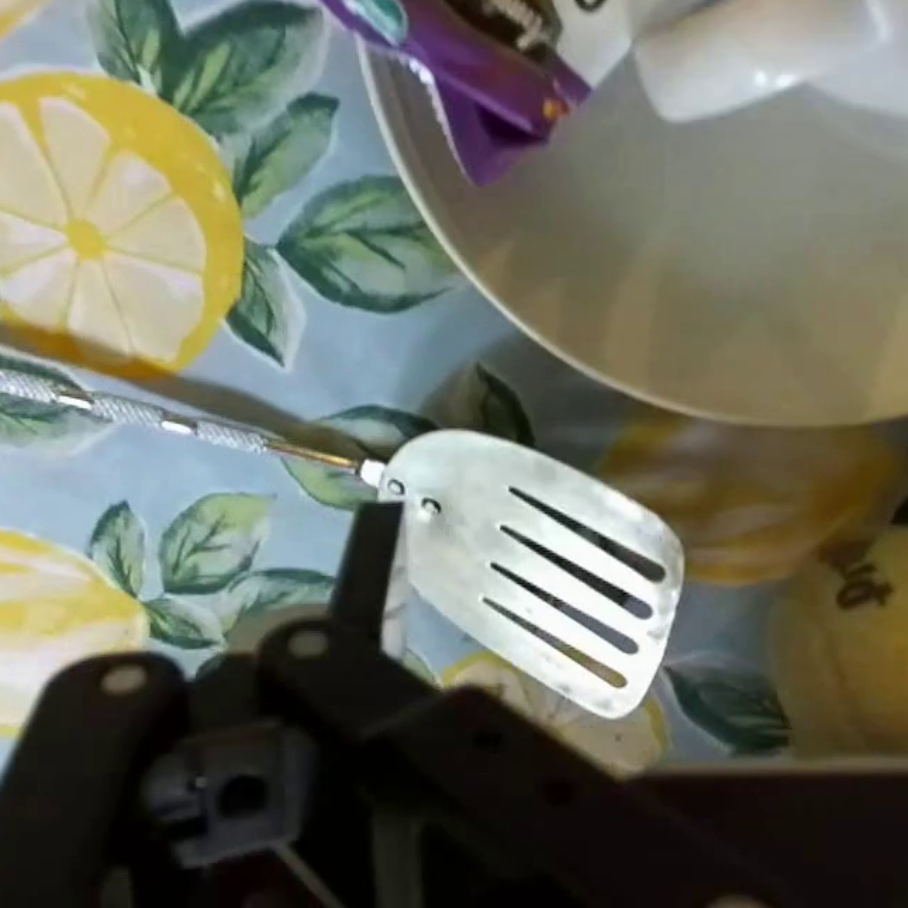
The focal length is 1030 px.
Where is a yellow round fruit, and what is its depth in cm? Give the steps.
Pixel: (90, 199)
Edges: (92, 75), (92, 365)
Apparent size = 365 − 75 = 290 px
Actual size ≈ 7.5 cm
Distance from the camera = focal length × actual size ÷ apparent size = 1030 × 7.5 ÷ 290 = 26.6 cm
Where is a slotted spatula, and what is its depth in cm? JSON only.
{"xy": [541, 558], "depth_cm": 28.2}
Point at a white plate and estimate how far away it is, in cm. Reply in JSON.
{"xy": [804, 262], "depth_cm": 27.0}
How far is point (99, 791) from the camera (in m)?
0.090
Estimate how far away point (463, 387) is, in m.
0.286
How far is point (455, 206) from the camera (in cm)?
24.9
